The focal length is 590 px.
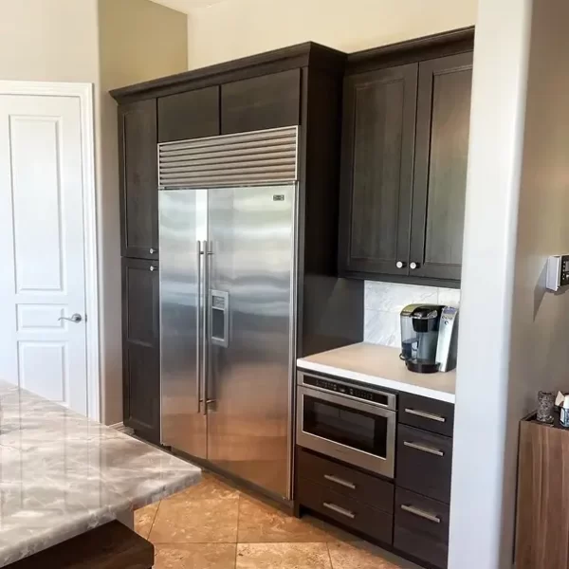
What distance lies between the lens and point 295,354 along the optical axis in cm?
297

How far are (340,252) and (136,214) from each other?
5.05 feet

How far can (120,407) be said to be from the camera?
4172 millimetres

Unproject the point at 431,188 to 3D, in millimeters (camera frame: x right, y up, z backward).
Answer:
(678, 442, -2711)

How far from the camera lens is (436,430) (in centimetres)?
250

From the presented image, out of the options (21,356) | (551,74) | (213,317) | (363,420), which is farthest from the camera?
(21,356)

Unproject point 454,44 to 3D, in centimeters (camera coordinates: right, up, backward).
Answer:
(74, 104, -256)

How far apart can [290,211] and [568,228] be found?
124 centimetres

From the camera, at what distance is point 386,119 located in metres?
2.84

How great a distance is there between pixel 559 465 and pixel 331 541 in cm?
126

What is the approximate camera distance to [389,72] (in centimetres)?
280

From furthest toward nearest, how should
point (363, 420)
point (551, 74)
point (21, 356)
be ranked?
point (21, 356)
point (363, 420)
point (551, 74)

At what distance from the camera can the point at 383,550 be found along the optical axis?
9.28 feet

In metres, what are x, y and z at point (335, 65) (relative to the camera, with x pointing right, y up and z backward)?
(0.25, 1.08, -2.91)

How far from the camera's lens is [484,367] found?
2129 mm

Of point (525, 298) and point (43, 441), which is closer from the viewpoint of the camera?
point (43, 441)

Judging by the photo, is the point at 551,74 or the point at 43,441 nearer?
the point at 43,441

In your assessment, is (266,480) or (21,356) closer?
(266,480)

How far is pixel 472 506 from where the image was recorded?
87.3 inches

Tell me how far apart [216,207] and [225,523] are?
168cm

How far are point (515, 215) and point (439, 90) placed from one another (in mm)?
884

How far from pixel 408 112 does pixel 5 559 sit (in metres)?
2.36

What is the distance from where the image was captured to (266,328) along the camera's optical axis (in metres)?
3.08
